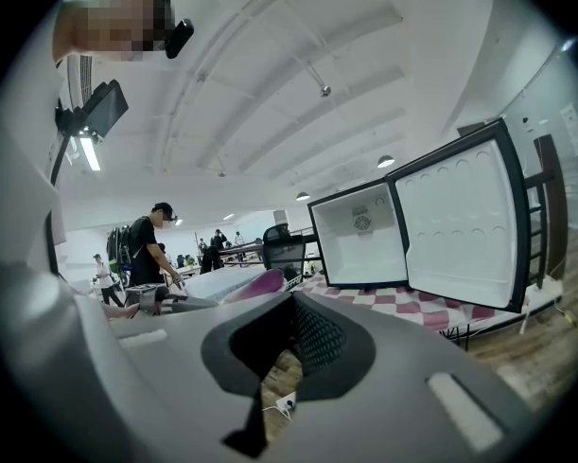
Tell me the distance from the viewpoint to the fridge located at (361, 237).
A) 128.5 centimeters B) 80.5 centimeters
B) 80.5 centimeters
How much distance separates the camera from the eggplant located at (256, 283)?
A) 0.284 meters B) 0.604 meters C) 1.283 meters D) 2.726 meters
A) 0.284 meters
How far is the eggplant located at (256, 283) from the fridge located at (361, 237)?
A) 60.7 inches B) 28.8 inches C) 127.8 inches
B) 28.8 inches
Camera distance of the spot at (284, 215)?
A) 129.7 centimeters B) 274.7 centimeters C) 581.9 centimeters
C) 581.9 centimeters
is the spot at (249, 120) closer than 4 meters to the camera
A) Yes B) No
A) Yes
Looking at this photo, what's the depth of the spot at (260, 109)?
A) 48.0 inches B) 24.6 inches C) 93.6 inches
C) 93.6 inches
